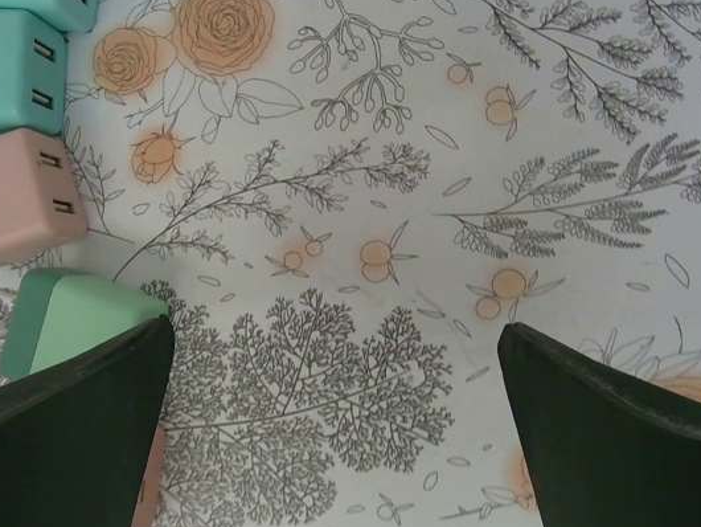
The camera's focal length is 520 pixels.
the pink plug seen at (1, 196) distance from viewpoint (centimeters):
17.6
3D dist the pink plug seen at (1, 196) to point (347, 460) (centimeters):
15.3
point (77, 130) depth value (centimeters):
20.1
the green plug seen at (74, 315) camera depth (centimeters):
17.2
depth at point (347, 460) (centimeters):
18.9
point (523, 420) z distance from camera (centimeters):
13.1
